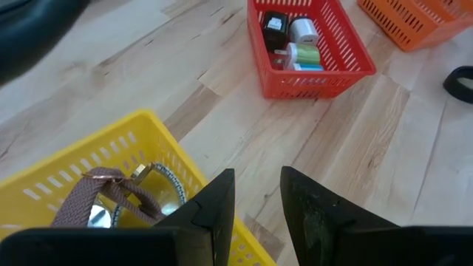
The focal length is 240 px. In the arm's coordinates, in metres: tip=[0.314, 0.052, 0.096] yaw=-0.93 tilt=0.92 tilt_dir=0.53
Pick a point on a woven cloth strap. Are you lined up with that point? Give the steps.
Woven cloth strap: at (72, 214)
Spot straight below the gripper: (232, 225)
Gap right in the image ≈ -0.093 m
Gap up in the image ≈ -0.011 m, ignoring height (the point only appears above the landing spot because of the viewpoint)
Image right, in the arm's axes = (cos(yaw), sin(yaw)) = (cos(-0.93), sin(-0.93)) = (0.598, -0.802)
Image up, in the arm's axes = (-sin(yaw), cos(yaw)) = (0.802, 0.598)
Move = gap right · image right + gap up · image up = -0.093 · (0.598, -0.802) + (-0.011) · (0.802, 0.598) = (-0.064, 0.068) m
New position = tip + move = (0.314, 0.052) + (-0.064, 0.068) = (0.250, 0.120) m
Distance to move = √((-0.064)² + 0.068²) = 0.093 m
Lined up (within 0.02 m)? 0.093 ≥ 0.02, so no
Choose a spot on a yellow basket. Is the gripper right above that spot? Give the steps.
Yellow basket: at (135, 141)
Spot straight below the gripper: (232, 225)
Gap right in the image ≈ -0.081 m
Gap up in the image ≈ 0.053 m
Image right, in the arm's axes = (cos(yaw), sin(yaw)) = (cos(-0.93), sin(-0.93)) = (0.598, -0.802)
Image up, in the arm's axes = (-sin(yaw), cos(yaw)) = (0.802, 0.598)
Move = gap right · image right + gap up · image up = -0.081 · (0.598, -0.802) + 0.053 · (0.802, 0.598) = (-0.006, 0.097) m
New position = tip + move = (0.314, 0.052) + (-0.006, 0.097) = (0.308, 0.149) m
Distance to move = √((-0.006)² + 0.097²) = 0.097 m
Lined up (within 0.02 m)? 0.097 ≥ 0.02, so no
